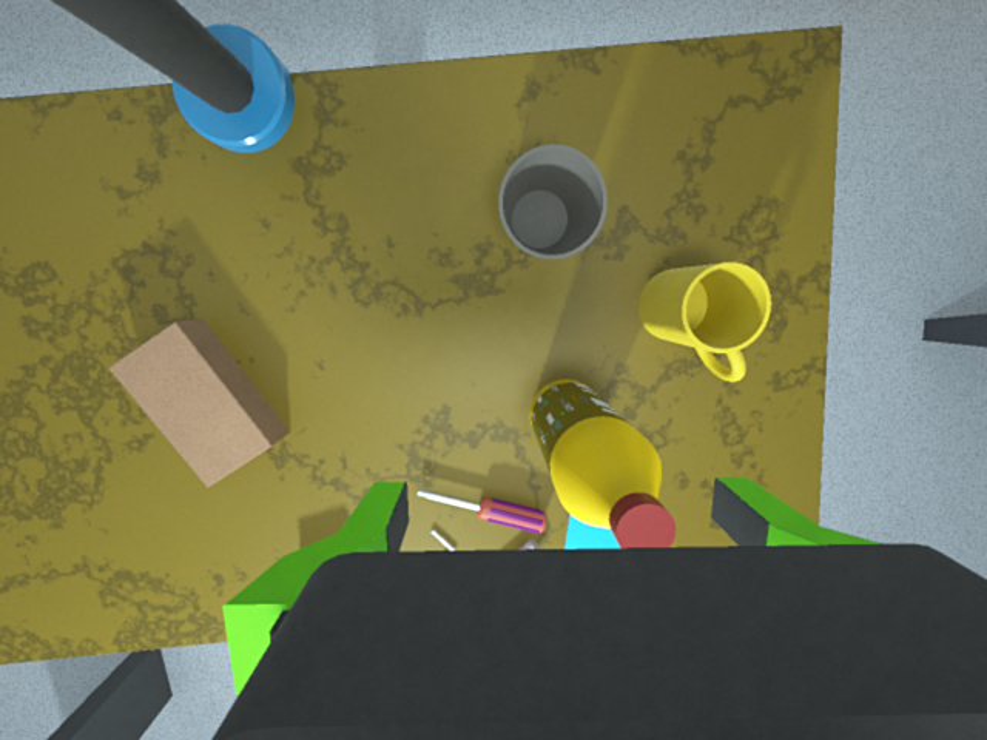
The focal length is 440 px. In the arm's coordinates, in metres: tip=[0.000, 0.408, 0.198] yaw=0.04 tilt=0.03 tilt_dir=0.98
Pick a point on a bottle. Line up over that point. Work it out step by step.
Bottle: pixel (600, 464)
Spot straight below the gripper: (507, 360)
Gap right in the image ≈ 0.044 m
Gap up in the image ≈ -0.035 m
Image right, in the arm's axes = (cos(yaw), sin(yaw)) = (cos(0.04), sin(0.04)) = (0.999, 0.040)
Image up, in the arm's axes = (-sin(yaw), cos(yaw)) = (-0.040, 0.999)
Move = gap right × image right + gap up × image up = 0.044 × (0.999, 0.040) + (-0.035) × (-0.040, 0.999) = (0.045, -0.033) m
Target = tip + move = (0.000, 0.408) + (0.045, -0.033) = (0.045, 0.375) m
Length of the move = √(0.045² + (-0.033)²) = 0.056 m
Lined up before the move (within 0.02 m)? 0.056 ≥ 0.02, so no
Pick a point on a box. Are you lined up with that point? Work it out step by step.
Box: pixel (199, 400)
Spot straight below the gripper: (507, 360)
Gap right in the image ≈ -0.267 m
Gap up in the image ≈ -0.023 m
Image right, in the arm's axes = (cos(yaw), sin(yaw)) = (cos(0.04), sin(0.04)) = (0.999, 0.040)
Image up, in the arm's axes = (-sin(yaw), cos(yaw)) = (-0.040, 0.999)
Move = gap right × image right + gap up × image up = -0.267 × (0.999, 0.040) + (-0.023) × (-0.040, 0.999) = (-0.266, -0.034) m
Target = tip + move = (0.000, 0.408) + (-0.266, -0.034) = (-0.266, 0.374) m
Length of the move = √((-0.266)² + (-0.034)²) = 0.268 m
Lined up (within 0.02 m)? 0.268 ≥ 0.02, so no
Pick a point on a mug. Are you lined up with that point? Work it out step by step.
Mug: pixel (711, 312)
Spot straight below the gripper: (507, 360)
Gap right in the image ≈ 0.186 m
Gap up in the image ≈ 0.044 m
Image right, in the arm's axes = (cos(yaw), sin(yaw)) = (cos(0.04), sin(0.04)) = (0.999, 0.040)
Image up, in the arm's axes = (-sin(yaw), cos(yaw)) = (-0.040, 0.999)
Move = gap right × image right + gap up × image up = 0.186 × (0.999, 0.040) + 0.044 × (-0.040, 0.999) = (0.184, 0.051) m
Target = tip + move = (0.000, 0.408) + (0.184, 0.051) = (0.184, 0.459) m
Length of the move = √(0.184² + 0.051²) = 0.191 m
Lined up (within 0.02 m)? 0.191 ≥ 0.02, so no
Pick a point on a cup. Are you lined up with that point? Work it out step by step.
Cup: pixel (552, 201)
Spot straight below the gripper: (507, 360)
Gap right in the image ≈ 0.041 m
Gap up in the image ≈ 0.143 m
Image right, in the arm's axes = (cos(yaw), sin(yaw)) = (cos(0.04), sin(0.04)) = (0.999, 0.040)
Image up, in the arm's axes = (-sin(yaw), cos(yaw)) = (-0.040, 0.999)
Move = gap right × image right + gap up × image up = 0.041 × (0.999, 0.040) + 0.143 × (-0.040, 0.999) = (0.035, 0.144) m
Target = tip + move = (0.000, 0.408) + (0.035, 0.144) = (0.035, 0.552) m
Length of the move = √(0.035² + 0.144²) = 0.148 m
Lined up (within 0.02 m)? 0.148 ≥ 0.02, so no
